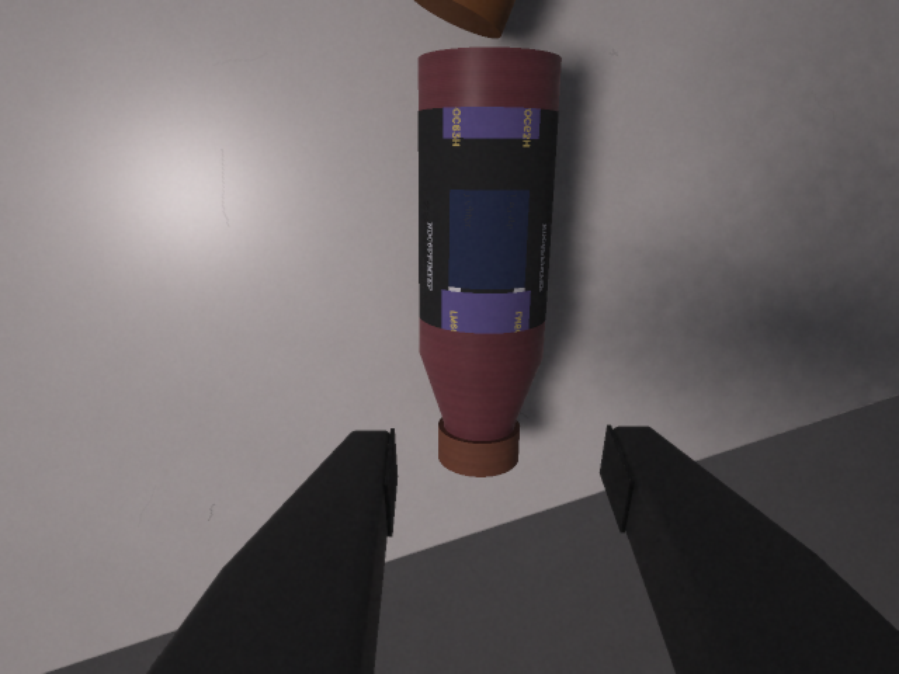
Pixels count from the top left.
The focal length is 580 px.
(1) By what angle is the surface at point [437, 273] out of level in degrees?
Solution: 45
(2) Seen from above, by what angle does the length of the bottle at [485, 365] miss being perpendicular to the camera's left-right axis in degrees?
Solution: 0
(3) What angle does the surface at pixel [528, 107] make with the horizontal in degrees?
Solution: 29
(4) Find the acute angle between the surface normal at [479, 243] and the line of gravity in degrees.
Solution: 7
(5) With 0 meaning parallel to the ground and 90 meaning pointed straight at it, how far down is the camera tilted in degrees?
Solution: 73
